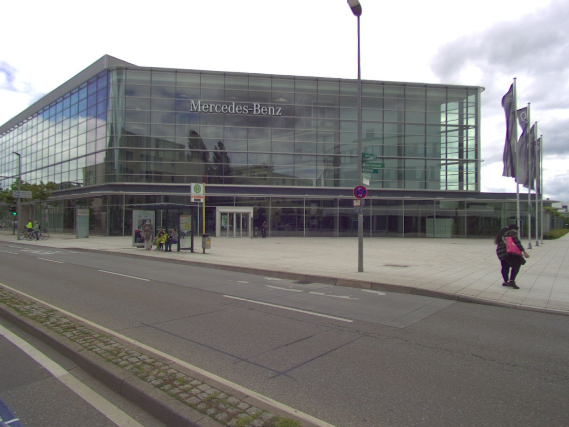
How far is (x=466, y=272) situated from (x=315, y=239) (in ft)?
55.7

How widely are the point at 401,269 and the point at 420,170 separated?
134 feet

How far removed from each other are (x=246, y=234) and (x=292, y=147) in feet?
33.2

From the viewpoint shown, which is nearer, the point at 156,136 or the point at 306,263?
the point at 306,263

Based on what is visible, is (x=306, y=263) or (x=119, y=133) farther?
(x=119, y=133)

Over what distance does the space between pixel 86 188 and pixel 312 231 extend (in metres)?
22.8

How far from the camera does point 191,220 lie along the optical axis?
59.7 ft

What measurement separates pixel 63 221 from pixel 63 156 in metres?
7.68

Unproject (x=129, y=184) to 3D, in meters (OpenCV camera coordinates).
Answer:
(-15.15, -2.72, 33.95)

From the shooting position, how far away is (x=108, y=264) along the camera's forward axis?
11504 millimetres

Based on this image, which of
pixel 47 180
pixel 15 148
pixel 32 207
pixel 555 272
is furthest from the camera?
pixel 32 207

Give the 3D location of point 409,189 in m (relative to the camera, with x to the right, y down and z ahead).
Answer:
(13.38, -2.46, 38.87)

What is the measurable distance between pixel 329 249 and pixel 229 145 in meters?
20.9

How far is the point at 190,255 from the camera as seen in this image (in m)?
13.7

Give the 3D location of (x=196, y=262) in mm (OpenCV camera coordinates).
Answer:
(-3224, 1717, 12798)

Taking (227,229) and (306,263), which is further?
(227,229)

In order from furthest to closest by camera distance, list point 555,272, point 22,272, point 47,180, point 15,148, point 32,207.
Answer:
point 32,207 → point 47,180 → point 15,148 → point 555,272 → point 22,272

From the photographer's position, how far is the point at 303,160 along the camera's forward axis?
120 ft

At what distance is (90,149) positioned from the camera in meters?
36.8

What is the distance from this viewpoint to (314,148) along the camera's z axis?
36638 mm

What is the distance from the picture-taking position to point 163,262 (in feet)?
39.8

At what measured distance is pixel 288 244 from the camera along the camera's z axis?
2197 cm

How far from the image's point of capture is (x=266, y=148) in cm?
3639
